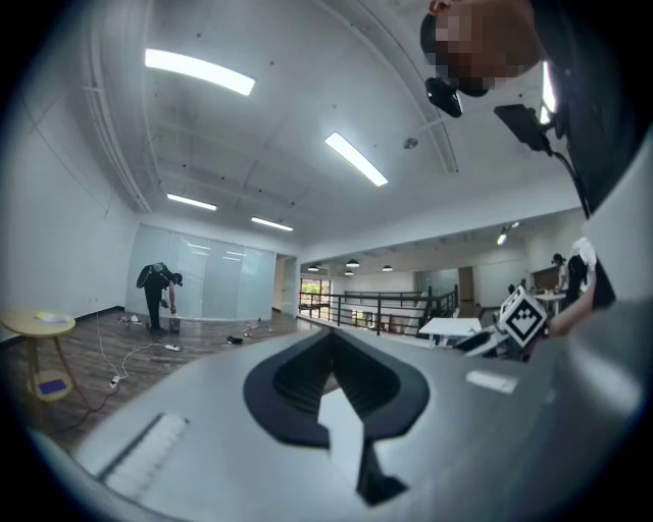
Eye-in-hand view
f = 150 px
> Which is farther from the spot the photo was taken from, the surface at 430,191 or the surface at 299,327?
surface at 299,327
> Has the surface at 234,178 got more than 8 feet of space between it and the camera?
yes
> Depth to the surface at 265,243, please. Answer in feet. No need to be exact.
16
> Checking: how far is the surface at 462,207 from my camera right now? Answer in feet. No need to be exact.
7
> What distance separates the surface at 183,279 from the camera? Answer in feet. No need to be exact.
10
